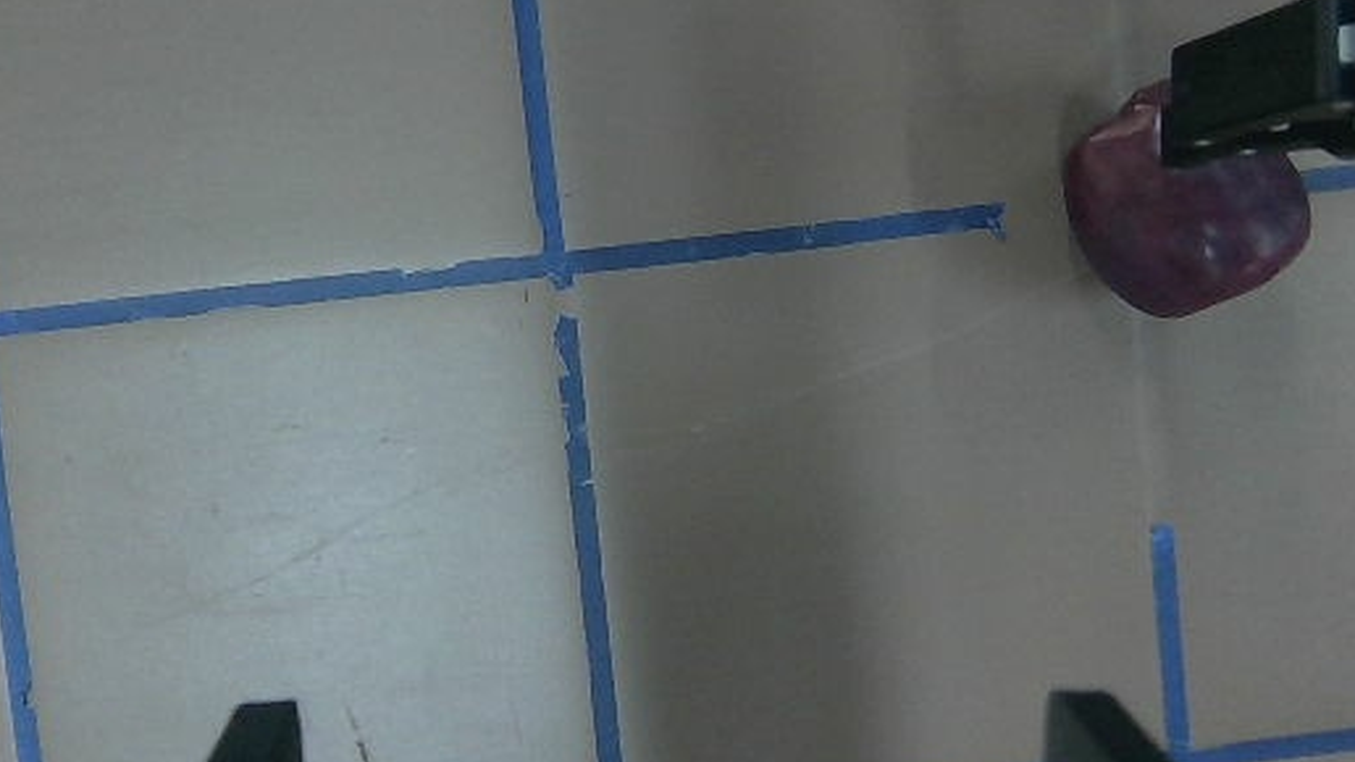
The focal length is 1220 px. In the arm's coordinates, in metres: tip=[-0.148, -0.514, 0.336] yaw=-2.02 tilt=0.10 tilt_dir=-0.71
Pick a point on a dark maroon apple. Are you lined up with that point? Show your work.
Dark maroon apple: pixel (1180, 240)
Spot straight below the gripper: (588, 413)
Gap right in the image ≈ 0.215 m
Gap up in the image ≈ 0.066 m
Image right, in the arm's axes = (cos(yaw), sin(yaw)) = (cos(-2.02), sin(-2.02)) = (-0.434, -0.901)
Image up, in the arm's axes = (-sin(yaw), cos(yaw)) = (0.901, -0.434)
Move = gap right * image right + gap up * image up = 0.215 * (-0.434, -0.901) + 0.066 * (0.901, -0.434) = (-0.034, -0.222) m
Goal = tip + move = (-0.148, -0.514) + (-0.034, -0.222) = (-0.182, -0.736) m
Distance to move = sqrt((-0.034)^2 + (-0.222)^2) = 0.225 m
Lined up (within 0.02 m)? 0.225 >= 0.02, so no
